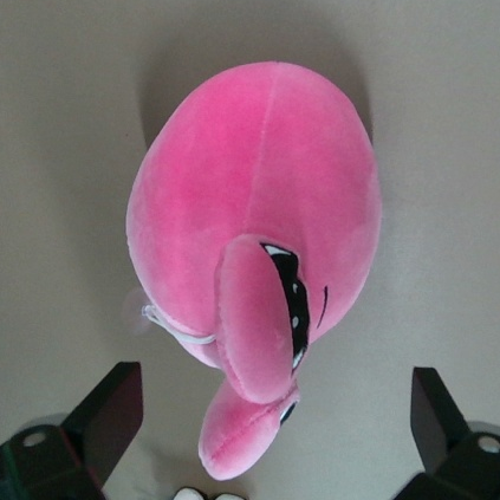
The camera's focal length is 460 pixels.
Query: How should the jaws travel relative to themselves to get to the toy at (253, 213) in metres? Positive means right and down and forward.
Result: [-0.012, -0.063, 0.039]
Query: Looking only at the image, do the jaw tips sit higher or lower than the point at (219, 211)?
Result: lower
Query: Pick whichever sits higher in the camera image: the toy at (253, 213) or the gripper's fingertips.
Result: the toy at (253, 213)
